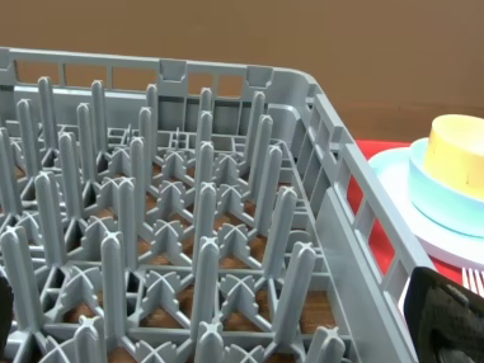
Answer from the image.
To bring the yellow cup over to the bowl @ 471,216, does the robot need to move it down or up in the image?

Down

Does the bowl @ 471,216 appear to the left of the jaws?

No

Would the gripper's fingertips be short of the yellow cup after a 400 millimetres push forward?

No

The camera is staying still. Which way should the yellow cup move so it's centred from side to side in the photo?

Left

